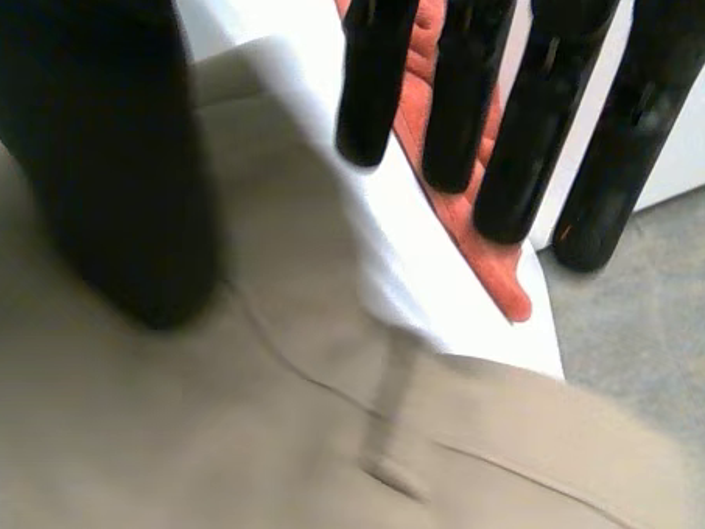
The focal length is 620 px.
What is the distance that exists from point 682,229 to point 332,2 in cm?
55.4

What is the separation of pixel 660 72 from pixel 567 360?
2.249 ft

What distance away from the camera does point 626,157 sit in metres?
0.115

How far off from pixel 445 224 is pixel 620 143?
393 millimetres

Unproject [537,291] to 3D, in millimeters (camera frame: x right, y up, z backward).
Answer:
(239, -35, -783)

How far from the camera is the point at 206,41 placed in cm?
31.4

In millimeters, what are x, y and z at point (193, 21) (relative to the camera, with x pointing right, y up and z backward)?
(-78, 120, -312)

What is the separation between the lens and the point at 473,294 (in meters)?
0.512

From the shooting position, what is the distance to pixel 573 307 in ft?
2.596

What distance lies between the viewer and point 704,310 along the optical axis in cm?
67.8

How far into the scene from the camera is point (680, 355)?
65.9 centimetres

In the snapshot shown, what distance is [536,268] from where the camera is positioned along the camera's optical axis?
2.724 ft

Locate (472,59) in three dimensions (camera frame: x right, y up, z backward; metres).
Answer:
(0.027, 0.045, -0.138)

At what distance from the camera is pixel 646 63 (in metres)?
0.108

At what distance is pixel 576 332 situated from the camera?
763 mm
